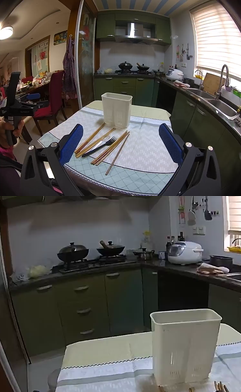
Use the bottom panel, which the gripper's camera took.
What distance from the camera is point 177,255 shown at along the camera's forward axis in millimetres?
1683

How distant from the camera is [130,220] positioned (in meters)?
2.462

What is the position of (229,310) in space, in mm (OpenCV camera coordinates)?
(667, 72, 1086)

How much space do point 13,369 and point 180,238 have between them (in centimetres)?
200.9

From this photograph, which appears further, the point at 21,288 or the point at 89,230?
the point at 89,230

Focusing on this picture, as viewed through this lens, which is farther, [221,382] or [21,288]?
[21,288]

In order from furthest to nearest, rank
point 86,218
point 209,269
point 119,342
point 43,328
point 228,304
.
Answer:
point 86,218
point 43,328
point 209,269
point 228,304
point 119,342

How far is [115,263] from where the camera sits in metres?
2.062

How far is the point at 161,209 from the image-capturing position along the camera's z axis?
226.9 cm

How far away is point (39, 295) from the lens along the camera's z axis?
1661mm

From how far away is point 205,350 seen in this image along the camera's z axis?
0.383 meters

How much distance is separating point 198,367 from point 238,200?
1725 mm

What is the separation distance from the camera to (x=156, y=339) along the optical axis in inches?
14.82

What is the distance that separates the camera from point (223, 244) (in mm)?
1662

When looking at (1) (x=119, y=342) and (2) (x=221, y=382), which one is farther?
(1) (x=119, y=342)

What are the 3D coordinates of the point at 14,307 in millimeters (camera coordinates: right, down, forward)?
(-940, 76, 1588)

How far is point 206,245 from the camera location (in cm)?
185.0

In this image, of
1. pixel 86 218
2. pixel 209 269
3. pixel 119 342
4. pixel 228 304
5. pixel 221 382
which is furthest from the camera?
pixel 86 218

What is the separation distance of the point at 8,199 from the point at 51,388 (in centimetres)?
173.7

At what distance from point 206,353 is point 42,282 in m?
1.562

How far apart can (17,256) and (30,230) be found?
31.2 cm

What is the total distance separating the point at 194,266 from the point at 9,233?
1926 millimetres

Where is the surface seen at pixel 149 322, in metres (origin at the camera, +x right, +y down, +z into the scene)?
(0.313, 0.304, 2.087)
